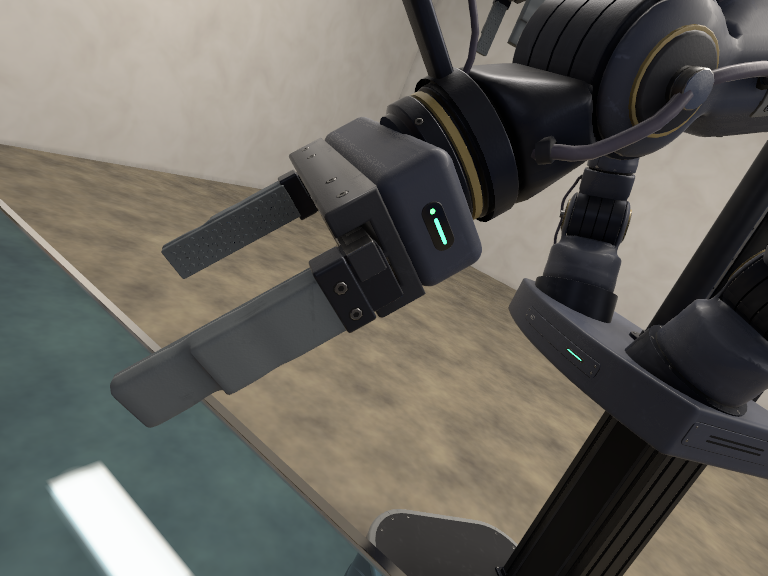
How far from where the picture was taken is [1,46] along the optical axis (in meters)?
3.034

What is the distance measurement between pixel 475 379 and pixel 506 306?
2347 millimetres

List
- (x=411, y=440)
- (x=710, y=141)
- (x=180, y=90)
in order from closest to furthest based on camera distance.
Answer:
(x=411, y=440) → (x=180, y=90) → (x=710, y=141)

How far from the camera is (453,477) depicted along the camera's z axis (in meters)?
1.822

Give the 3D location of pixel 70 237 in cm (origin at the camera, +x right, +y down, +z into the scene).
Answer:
(-166.4, -26.8, 239.3)

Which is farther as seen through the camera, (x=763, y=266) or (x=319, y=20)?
(x=319, y=20)

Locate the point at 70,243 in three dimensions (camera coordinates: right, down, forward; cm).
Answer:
(-162.2, -23.0, 233.3)

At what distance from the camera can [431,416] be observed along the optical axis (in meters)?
2.190

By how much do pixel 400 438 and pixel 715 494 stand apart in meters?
2.119

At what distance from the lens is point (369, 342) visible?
2686mm

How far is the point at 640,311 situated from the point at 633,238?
0.878 metres

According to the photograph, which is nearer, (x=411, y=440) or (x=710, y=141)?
(x=411, y=440)

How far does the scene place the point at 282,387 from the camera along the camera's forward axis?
191.9 cm

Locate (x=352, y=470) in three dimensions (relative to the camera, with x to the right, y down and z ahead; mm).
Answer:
(-113, 658, 1625)

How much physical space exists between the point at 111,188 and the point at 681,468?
3.764 meters

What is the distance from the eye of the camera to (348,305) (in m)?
0.144

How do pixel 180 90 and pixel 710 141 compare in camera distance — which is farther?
pixel 710 141

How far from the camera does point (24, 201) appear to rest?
2569 millimetres

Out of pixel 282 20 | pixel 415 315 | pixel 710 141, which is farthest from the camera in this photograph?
pixel 710 141

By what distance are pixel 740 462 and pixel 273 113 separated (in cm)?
528.9

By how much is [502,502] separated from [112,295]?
1.908 metres

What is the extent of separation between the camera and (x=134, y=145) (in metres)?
4.048

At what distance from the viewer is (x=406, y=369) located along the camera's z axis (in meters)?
2.553
